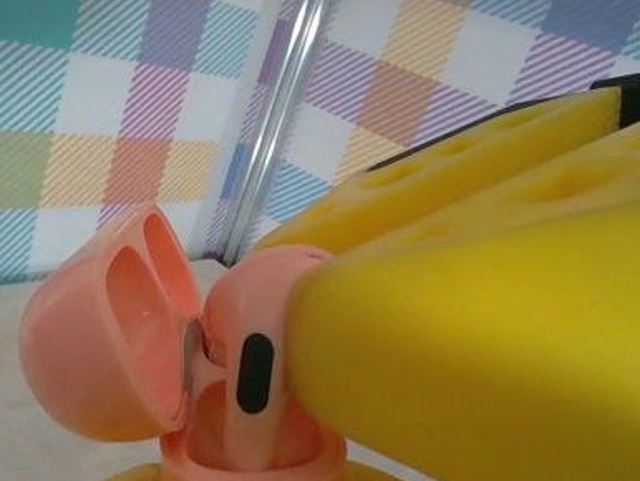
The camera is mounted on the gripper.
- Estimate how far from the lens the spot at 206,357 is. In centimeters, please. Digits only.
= 7.2
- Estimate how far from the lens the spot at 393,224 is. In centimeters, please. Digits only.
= 8.8
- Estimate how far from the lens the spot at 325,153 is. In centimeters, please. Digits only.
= 91.9
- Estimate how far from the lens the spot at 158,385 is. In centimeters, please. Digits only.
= 7.1
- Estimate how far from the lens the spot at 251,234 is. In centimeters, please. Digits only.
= 99.2
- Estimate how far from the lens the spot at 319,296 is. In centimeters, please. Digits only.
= 6.3
